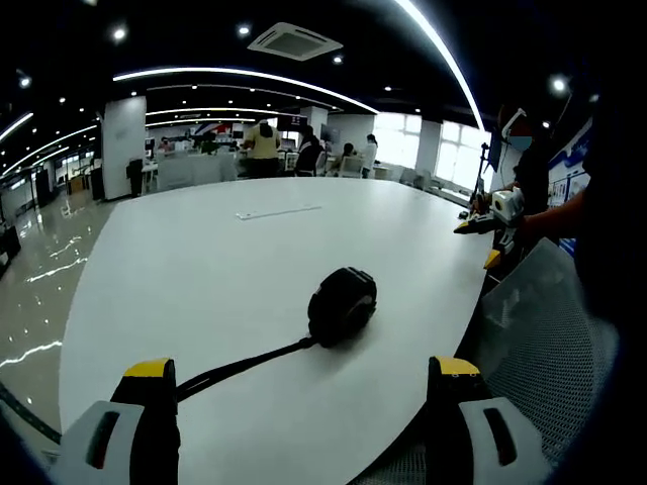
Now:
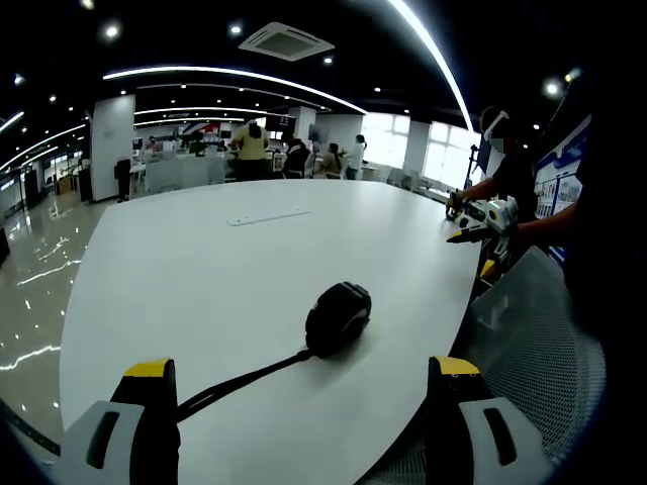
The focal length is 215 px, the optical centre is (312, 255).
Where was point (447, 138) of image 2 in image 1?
[458, 138]
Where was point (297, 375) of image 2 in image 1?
[299, 363]
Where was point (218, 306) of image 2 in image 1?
[223, 294]
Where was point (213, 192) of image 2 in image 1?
[222, 189]
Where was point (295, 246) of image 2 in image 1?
[304, 238]
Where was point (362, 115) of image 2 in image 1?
[374, 115]
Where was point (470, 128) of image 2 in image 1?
[481, 127]
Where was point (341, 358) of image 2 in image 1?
[346, 346]
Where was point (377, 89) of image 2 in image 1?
[388, 88]
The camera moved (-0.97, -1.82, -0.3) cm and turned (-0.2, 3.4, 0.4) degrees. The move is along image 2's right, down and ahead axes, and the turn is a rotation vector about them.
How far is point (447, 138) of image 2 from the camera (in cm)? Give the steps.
Match in image 1: (458, 138)
Lens distortion: too large to triangulate
Depth ~ 428.4 cm
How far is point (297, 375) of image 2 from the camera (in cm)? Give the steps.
Match in image 1: (299, 363)
Lens distortion: too large to triangulate
Depth ~ 22.2 cm
